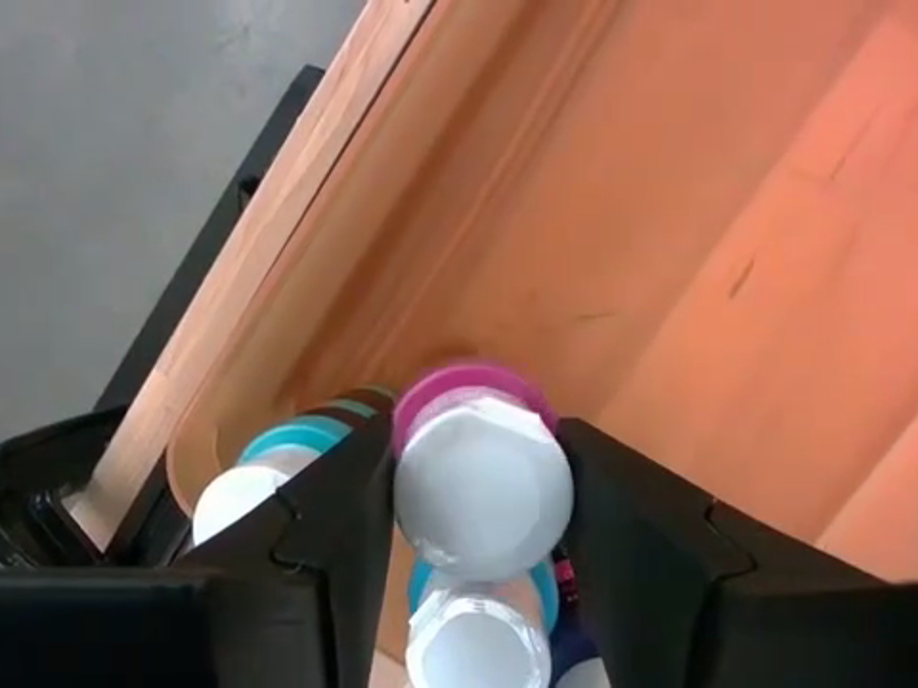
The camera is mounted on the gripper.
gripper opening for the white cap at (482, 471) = 0.026 m
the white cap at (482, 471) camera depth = 0.090 m
